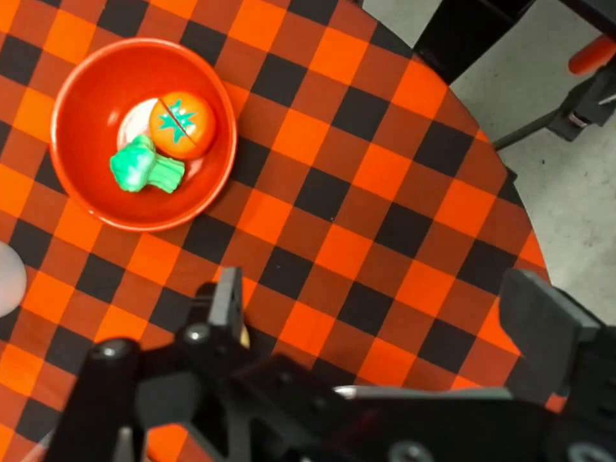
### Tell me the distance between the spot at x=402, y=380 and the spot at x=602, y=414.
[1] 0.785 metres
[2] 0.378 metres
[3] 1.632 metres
2

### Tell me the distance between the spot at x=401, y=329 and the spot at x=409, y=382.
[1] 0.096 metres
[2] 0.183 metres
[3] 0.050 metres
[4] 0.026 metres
3

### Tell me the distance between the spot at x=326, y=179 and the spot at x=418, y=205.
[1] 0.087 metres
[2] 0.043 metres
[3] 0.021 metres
1

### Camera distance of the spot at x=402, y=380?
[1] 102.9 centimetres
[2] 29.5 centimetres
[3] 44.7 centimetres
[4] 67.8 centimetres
3

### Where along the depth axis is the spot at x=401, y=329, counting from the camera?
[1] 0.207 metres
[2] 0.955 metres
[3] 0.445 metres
3

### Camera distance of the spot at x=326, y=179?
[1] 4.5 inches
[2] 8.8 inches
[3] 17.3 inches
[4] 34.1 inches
3

